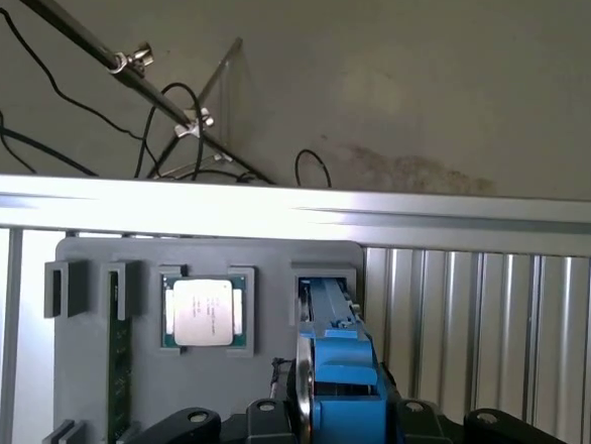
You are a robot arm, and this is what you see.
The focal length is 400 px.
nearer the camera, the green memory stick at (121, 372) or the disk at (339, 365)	disk
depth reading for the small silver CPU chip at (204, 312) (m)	0.25
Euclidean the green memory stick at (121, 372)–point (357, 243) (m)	0.18
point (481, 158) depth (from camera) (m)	1.11
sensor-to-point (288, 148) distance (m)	1.12
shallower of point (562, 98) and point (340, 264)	point (340, 264)
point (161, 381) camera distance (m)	0.27
